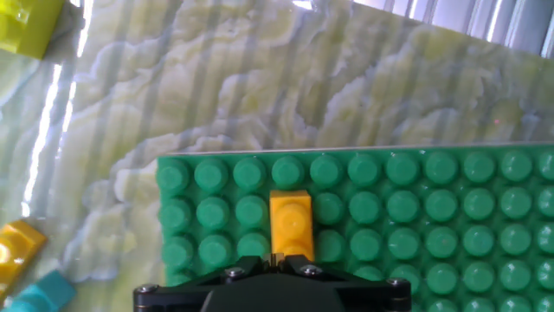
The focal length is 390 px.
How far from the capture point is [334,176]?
0.227 m

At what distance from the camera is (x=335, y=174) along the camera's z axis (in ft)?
0.745
